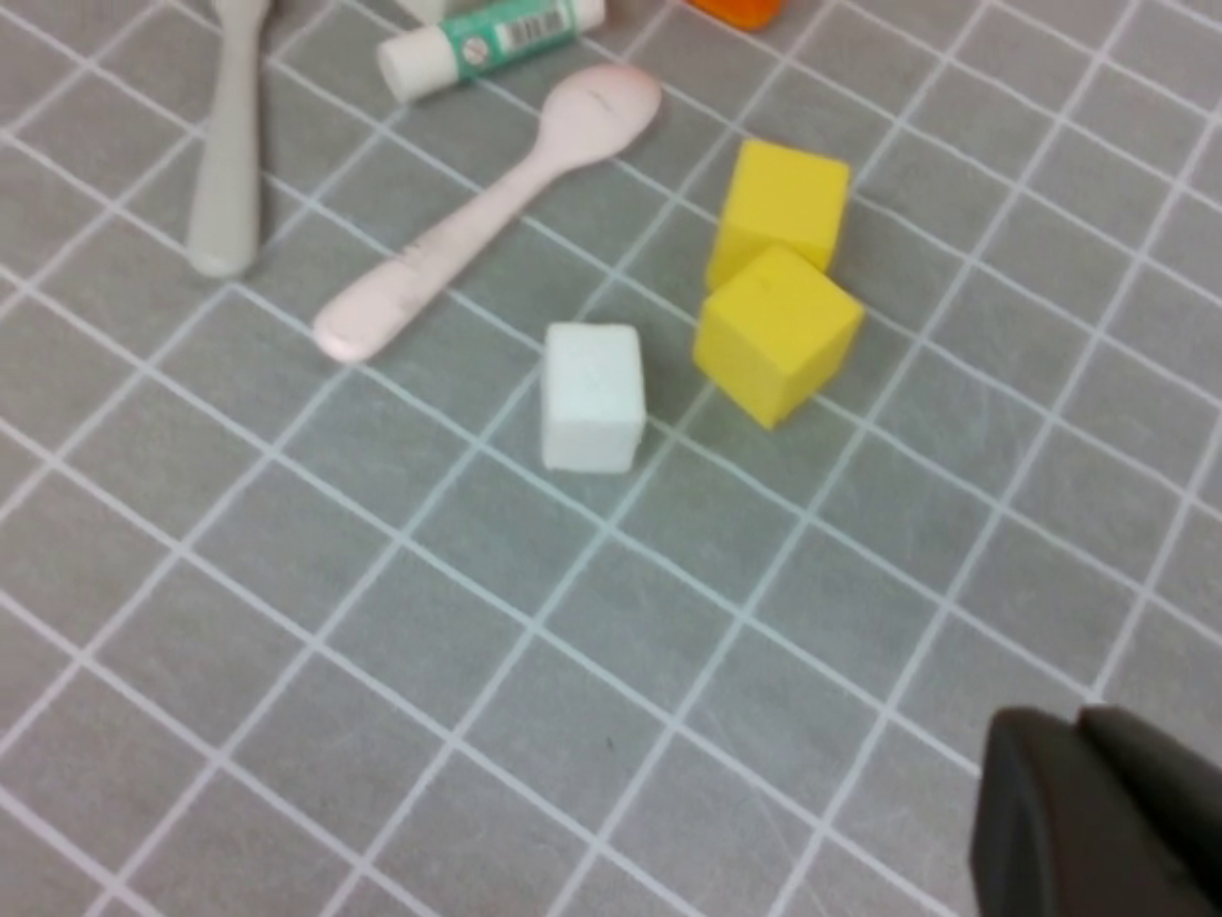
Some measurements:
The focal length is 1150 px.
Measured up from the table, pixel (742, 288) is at 0.037 metres.
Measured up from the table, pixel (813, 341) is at 0.038 metres.
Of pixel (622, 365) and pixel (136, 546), pixel (136, 546) is lower.
